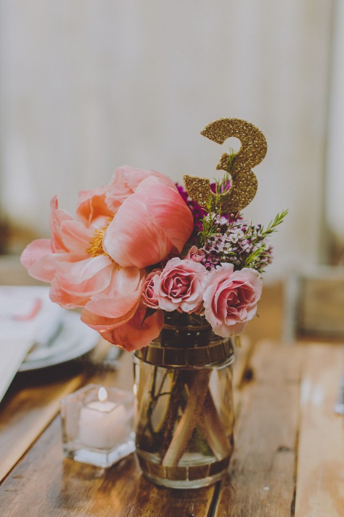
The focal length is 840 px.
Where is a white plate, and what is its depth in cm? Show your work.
Position in the image: (63, 344)
Opposite edges: (19, 371), (92, 328)
Span in pixels = √((92 − 19)² + (371 − 328)²) = 85 px
True span ≈ 8.9 cm
Distance = focal length × true span / span in pixels = 840 × 8.9 / 85 = 88.0 cm
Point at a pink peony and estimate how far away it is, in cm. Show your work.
Position in the image: (112, 250)
Opposite edges: (76, 307), (160, 174)
Span in pixels = √((160 − 76)² + (307 − 174)²) = 157 px
True span ≈ 11.4 cm
Distance = focal length × true span / span in pixels = 840 × 11.4 / 157 = 61.0 cm
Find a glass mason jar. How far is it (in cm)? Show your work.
Position in the image: (184, 404)
Opposite edges: (182, 486), (186, 314)
Span in pixels = √((186 − 182)² + (486 − 314)²) = 172 px
True span ≈ 13.2 cm
Distance = focal length × true span / span in pixels = 840 × 13.2 / 172 = 64.5 cm
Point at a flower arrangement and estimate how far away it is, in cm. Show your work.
Position in the image: (176, 285)
Opposite edges: (159, 173), (182, 486)
Span in pixels = √((182 − 159)² + (486 − 173)²) = 314 px
True span ≈ 23.4 cm
Distance = focal length × true span / span in pixels = 840 × 23.4 / 314 = 62.6 cm
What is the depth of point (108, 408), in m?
0.699
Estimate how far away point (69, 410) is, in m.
0.699
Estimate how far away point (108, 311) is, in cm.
59.0
